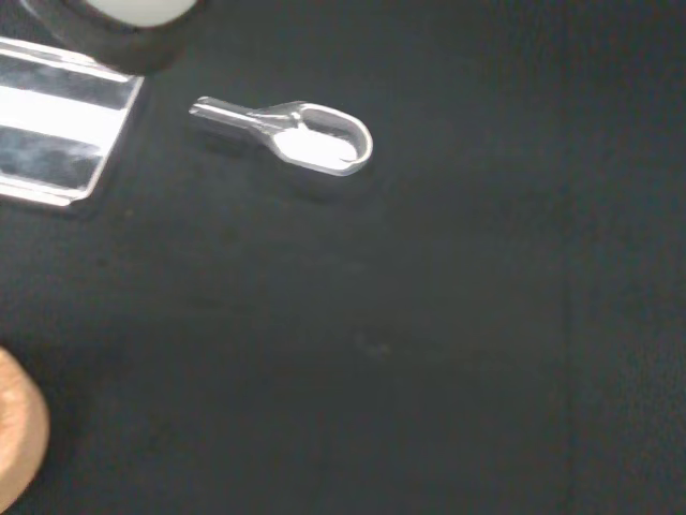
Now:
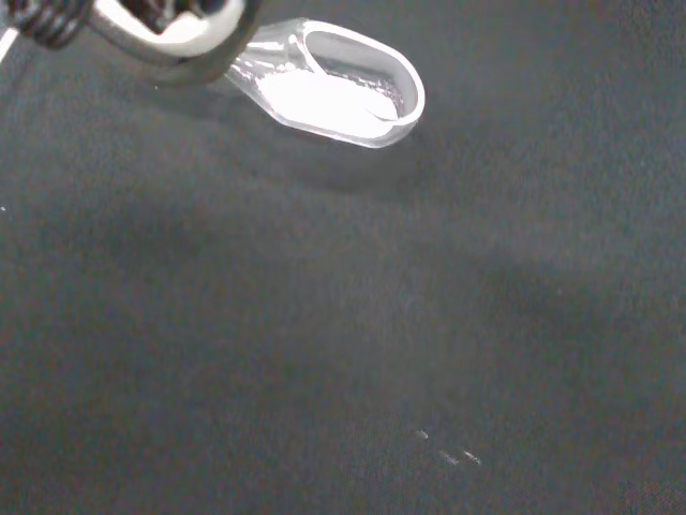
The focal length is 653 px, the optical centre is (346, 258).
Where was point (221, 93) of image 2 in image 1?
[250, 144]
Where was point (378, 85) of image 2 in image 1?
[345, 138]
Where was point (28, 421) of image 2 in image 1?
[151, 324]
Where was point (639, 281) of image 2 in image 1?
[495, 256]
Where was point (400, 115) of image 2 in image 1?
[358, 157]
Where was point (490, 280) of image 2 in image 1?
[407, 255]
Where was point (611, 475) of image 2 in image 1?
[465, 359]
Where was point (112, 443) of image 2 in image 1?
[195, 336]
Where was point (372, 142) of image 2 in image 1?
[340, 172]
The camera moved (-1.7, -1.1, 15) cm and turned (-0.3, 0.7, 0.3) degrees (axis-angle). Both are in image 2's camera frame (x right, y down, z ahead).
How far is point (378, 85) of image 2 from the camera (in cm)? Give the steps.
Match in image 1: (345, 138)
Lens distortion: small
Without the rotation = (345, 138) rotated by (0.3, -0.7, -0.3) degrees = (336, 134)
Disparity in y = 134 - 85 = 49 px
Pixels from centre = 134 - 258 = -124 px
Depth = (focal length * move down - pixels from centre * move ahead) / disparity = (653 * (-1.1) - (-124) * 15) / 49 = (-718.3 - (-1860)) / 49 = 1141.7 / 49 = 23.3 cm
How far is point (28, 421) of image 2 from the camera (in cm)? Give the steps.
Match in image 1: (151, 324)
Lens distortion: small
Without the rotation = (151, 324) rotated by (0.3, -0.7, -0.3) degrees = (143, 322)
Disparity in x = 143 - 28 = 115 px
Pixels from centre = 143 - 346 = -203 px
Depth = (focal length * move right - pixels from centre * move ahead) / disparity = (653 * (-1.7) - (-203) * 15) / 115 = (-1110.1 - (-3045)) / 115 = 1934.9 / 115 = 16.8 cm
